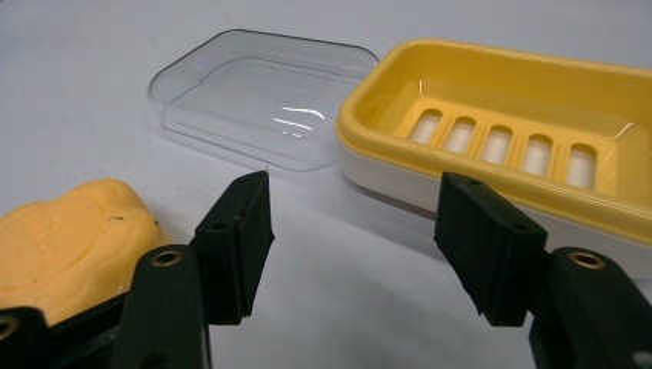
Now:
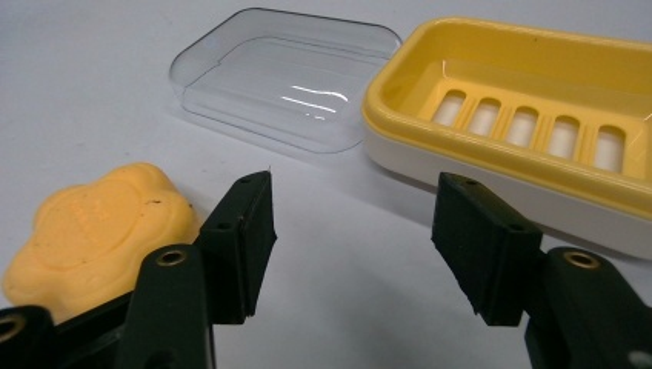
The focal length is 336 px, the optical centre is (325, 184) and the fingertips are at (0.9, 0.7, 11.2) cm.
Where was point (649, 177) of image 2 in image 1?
[621, 194]
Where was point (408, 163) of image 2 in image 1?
[384, 181]
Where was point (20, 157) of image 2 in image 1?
out of view
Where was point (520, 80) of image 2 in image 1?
[494, 100]
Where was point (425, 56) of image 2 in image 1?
[401, 76]
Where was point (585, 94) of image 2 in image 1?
[557, 113]
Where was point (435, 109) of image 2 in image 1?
[412, 128]
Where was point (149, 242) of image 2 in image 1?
[108, 260]
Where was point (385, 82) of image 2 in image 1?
[359, 100]
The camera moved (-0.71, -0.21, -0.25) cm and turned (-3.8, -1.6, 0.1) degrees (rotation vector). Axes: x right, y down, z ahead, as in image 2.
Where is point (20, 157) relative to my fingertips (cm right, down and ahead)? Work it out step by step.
In image 1: out of view, so can't triangulate
Depth by eye: about 19.9 cm
Right of the camera: about -18.3 cm
Down from the camera: about -1.6 cm
Offset = (right, down, depth) - fingertips = (-18.3, -1.6, 19.9) - (0.9, 0.7, 11.2) = (-19.2, -2.3, 8.7) cm
Between the fingers? no
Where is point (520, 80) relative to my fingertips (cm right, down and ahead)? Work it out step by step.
In image 1: (494, 100)
Lens distortion: small
With the camera's turn undone = (494, 100) rotated by (3.8, 1.6, -0.1) degrees = (509, 74)
Parallax in x = 509 - 520 = -11 px
Pixels from centre = 509 - 325 = 184 px
Depth = (focal length * move right - pixels from centre * move ahead) / parallax = (336 * (-0.71) - 184 * (-0.25)) / (-11) = (-238.56 - (-46)) / (-11) = -192.56 / (-11) = 17.5 cm
Right of the camera: about 10.3 cm
Down from the camera: about -5.5 cm
Offset = (right, down, depth) - fingertips = (10.3, -5.5, 17.5) - (0.9, 0.7, 11.2) = (9.4, -6.2, 6.3) cm
Between the fingers? no
